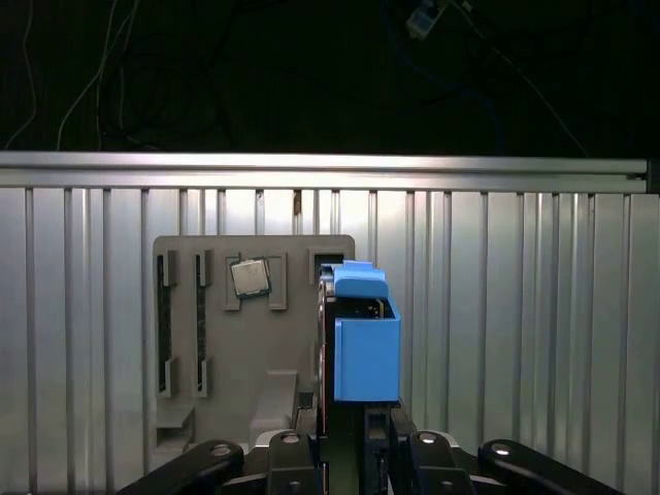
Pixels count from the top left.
Would you say the small square chip at (251, 275) is wider than 6 cm?
nope

